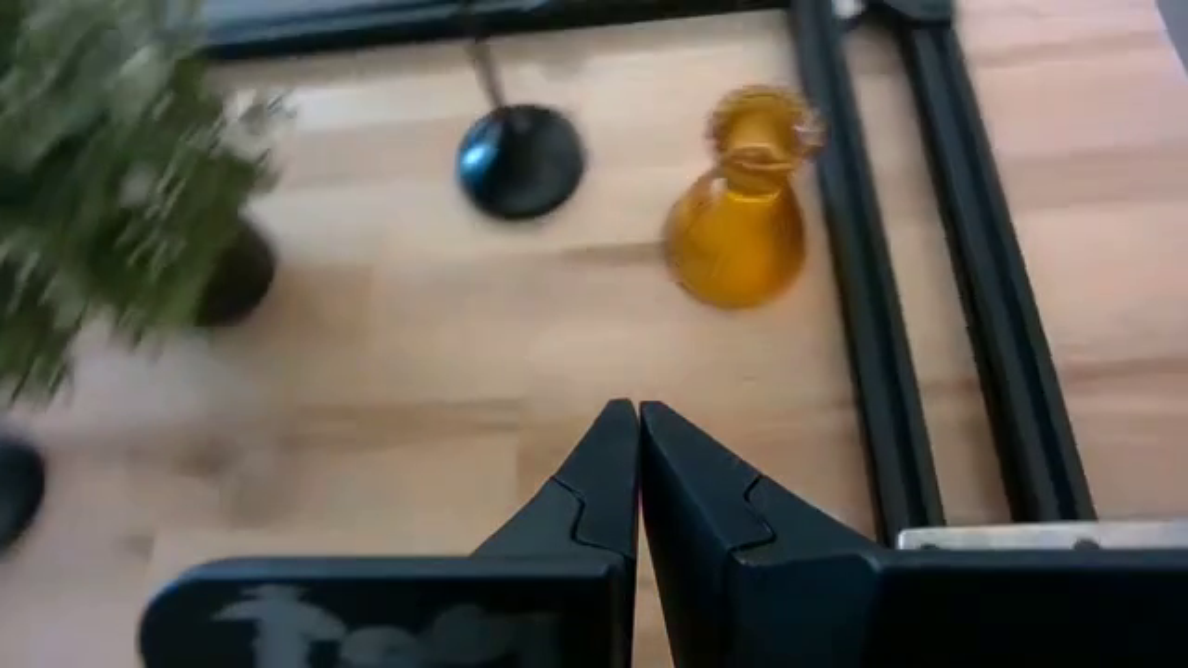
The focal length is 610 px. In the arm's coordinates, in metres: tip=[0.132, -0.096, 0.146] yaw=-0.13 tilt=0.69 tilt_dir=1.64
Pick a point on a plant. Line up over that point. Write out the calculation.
Plant: pixel (134, 158)
Where the gripper would land: (675, 490)
Error right in the image ≈ -0.156 m
Error up in the image ≈ 0.091 m
Image right, in the arm's axes = (cos(yaw), sin(yaw)) = (cos(-0.13), sin(-0.13)) = (0.992, -0.130)
Image up, in the arm's axes = (-sin(yaw), cos(yaw)) = (0.130, 0.992)
Move = error right · image right + error up · image up = -0.156 · (0.992, -0.130) + 0.091 · (0.130, 0.992) = (-0.143, 0.111) m
Target = tip + move = (0.132, -0.096) + (-0.143, 0.111) = (-0.011, 0.015) m
Length of the move = √((-0.143)² + 0.111²) = 0.181 m
Lined up before moving (within 0.02 m)? 0.181 ≥ 0.02, so no
